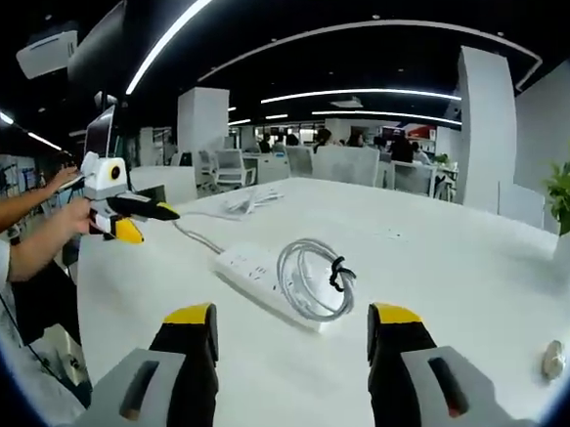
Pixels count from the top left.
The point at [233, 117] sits 5.333 metres from the camera.
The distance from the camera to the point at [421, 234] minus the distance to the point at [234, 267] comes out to 0.153 metres.
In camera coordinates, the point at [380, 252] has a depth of 0.381 metres.
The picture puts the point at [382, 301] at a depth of 0.250 metres.
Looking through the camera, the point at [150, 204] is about 0.308 metres away.
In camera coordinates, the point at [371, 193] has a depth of 0.860 metres.
